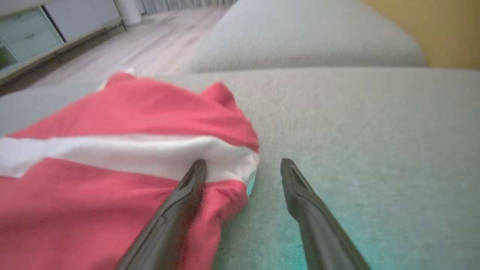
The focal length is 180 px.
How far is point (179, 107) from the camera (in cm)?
10.9
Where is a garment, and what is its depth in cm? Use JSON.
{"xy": [95, 164], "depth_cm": 9.1}
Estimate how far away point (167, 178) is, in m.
0.098
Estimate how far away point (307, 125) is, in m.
0.159
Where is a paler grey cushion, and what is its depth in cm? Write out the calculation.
Location: (272, 34)
Edges: (207, 36), (403, 31)
Size in the image = √((403 − 207)² + (36 − 31)²) = 196 px
Actual size ≈ 48.1 cm
Distance = focal length × actual size ÷ size in the image = 180 × 48.1 ÷ 196 = 44.2 cm
